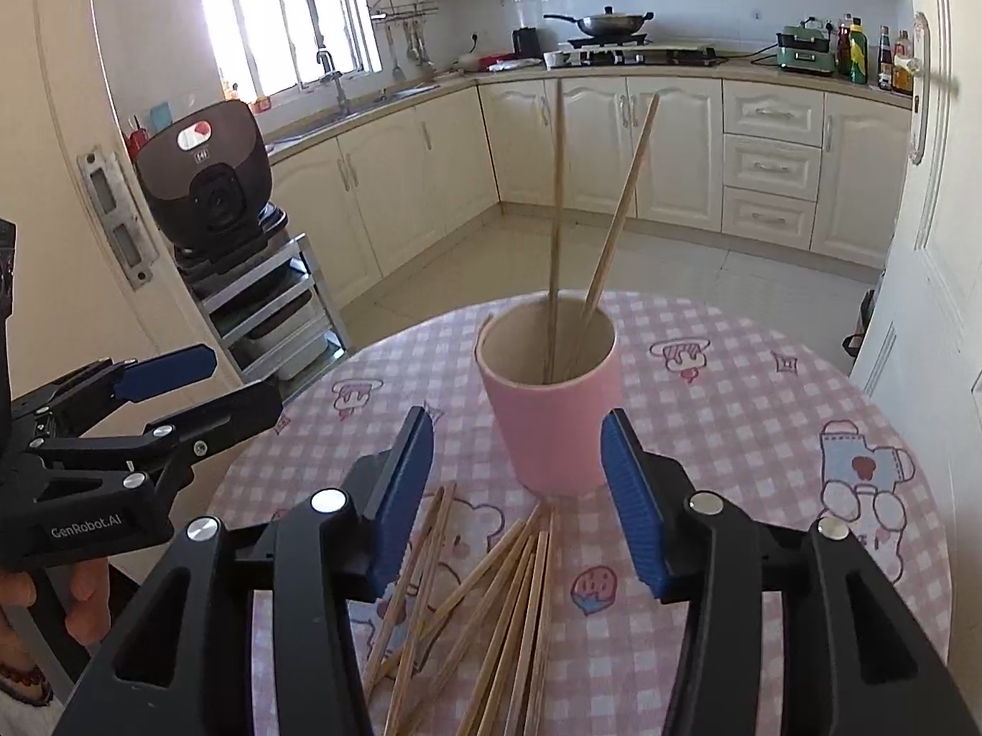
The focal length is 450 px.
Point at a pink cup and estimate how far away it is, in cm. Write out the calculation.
Position in the image: (550, 424)
Edge pixels: (492, 405), (622, 389)
Size in the image = √((622 − 492)² + (405 − 389)²) = 131 px
Physical size ≈ 7.1 cm
Depth = focal length × physical size / size in the image = 450 × 7.1 / 131 = 24.4 cm
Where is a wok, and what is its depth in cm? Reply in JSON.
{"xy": [598, 26], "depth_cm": 169.9}
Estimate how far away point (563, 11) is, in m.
2.017
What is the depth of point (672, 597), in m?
0.064
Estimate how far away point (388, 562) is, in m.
0.073
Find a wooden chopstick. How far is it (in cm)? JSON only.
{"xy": [391, 619], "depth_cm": 21.1}
